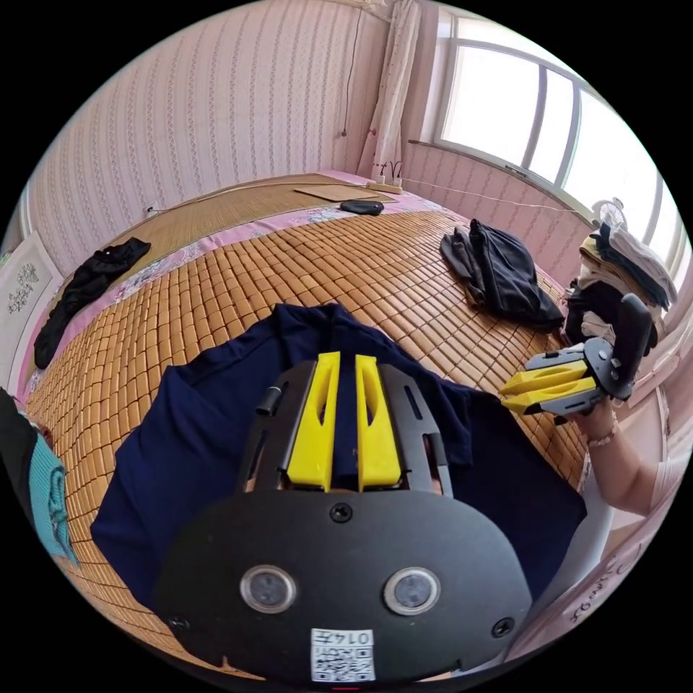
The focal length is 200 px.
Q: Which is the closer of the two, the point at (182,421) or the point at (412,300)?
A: I'd say the point at (182,421).
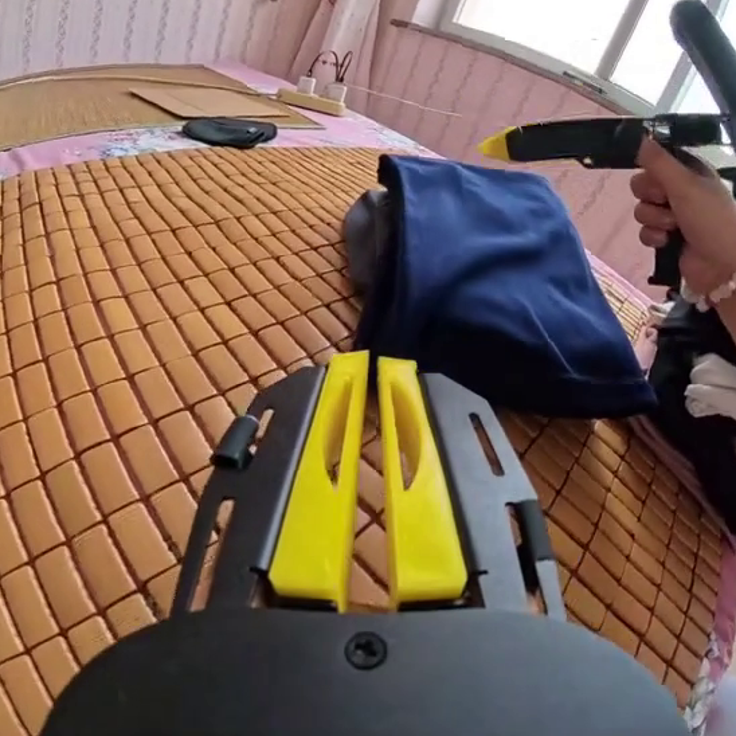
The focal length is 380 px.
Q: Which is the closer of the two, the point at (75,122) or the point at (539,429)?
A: I'd say the point at (539,429).
